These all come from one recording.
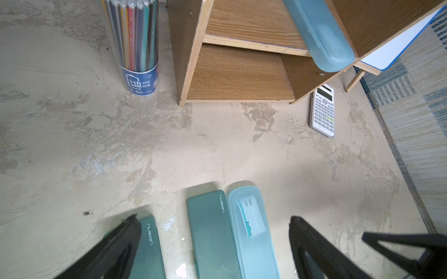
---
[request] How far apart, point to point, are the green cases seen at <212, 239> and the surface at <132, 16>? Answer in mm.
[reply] 305
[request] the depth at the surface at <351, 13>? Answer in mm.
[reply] 295
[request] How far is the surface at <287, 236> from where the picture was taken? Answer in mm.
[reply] 321
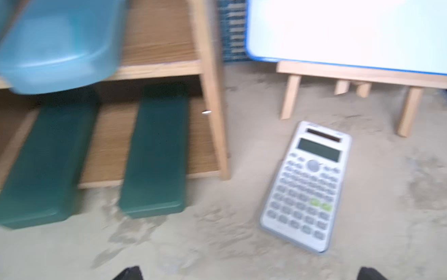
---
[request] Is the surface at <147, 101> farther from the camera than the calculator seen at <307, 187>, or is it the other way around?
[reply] surface at <147, 101>
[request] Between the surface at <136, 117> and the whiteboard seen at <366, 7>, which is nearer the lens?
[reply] whiteboard seen at <366, 7>
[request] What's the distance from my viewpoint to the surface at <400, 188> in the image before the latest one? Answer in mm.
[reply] 488
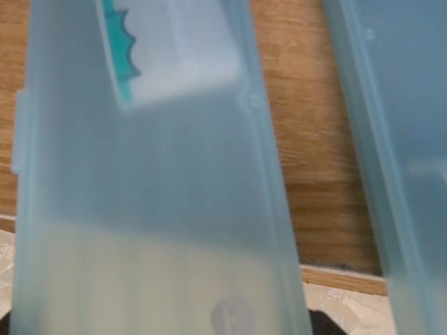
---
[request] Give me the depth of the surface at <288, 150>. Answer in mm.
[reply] 118
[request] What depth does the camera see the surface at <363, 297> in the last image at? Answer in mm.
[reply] 282
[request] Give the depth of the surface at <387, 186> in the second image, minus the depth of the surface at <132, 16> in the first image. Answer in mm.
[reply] 113
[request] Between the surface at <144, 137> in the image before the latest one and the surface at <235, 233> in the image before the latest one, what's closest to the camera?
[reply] surface at <235, 233> in the image before the latest one
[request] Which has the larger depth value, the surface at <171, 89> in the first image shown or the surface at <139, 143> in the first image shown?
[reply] surface at <171, 89> in the first image shown
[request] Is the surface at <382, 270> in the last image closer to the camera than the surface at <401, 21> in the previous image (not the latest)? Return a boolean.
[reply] true
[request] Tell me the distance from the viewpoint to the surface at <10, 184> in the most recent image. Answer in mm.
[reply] 101
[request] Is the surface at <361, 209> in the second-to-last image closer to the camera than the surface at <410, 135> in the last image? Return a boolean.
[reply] false
